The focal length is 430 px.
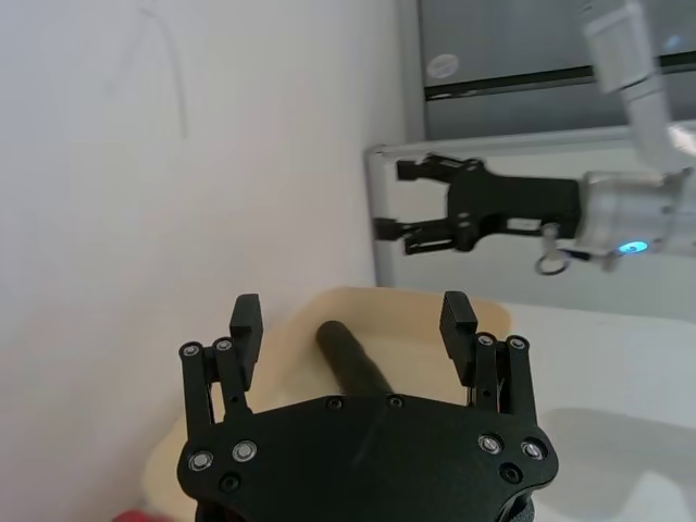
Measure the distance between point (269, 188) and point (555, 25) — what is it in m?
0.686

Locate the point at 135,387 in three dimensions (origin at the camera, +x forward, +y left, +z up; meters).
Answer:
(0.368, 0.185, -0.115)

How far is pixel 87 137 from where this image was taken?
313mm

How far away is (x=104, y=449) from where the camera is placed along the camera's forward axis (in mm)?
340

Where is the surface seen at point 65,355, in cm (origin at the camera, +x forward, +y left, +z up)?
(30.7, 20.5, -7.3)

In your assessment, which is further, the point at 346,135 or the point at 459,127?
the point at 459,127

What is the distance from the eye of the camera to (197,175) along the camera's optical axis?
0.426 meters

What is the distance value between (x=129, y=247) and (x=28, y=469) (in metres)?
0.169

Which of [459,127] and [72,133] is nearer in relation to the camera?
[72,133]

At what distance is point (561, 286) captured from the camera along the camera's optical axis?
2.417 ft

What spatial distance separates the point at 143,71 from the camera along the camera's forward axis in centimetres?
35.5

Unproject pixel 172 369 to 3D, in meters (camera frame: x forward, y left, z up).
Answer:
(0.409, 0.170, -0.110)

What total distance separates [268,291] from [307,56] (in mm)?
339

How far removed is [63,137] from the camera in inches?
11.65

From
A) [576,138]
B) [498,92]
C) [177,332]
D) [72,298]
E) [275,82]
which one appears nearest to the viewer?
[72,298]

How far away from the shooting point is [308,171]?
2.091 ft

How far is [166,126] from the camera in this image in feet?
1.263

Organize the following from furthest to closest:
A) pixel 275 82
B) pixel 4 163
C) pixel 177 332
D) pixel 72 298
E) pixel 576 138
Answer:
pixel 576 138 → pixel 275 82 → pixel 177 332 → pixel 72 298 → pixel 4 163

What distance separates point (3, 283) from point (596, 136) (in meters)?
0.719

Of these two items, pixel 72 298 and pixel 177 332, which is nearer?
pixel 72 298

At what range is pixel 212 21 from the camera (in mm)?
429

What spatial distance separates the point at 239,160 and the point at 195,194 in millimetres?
83

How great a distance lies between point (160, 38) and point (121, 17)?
0.134 feet
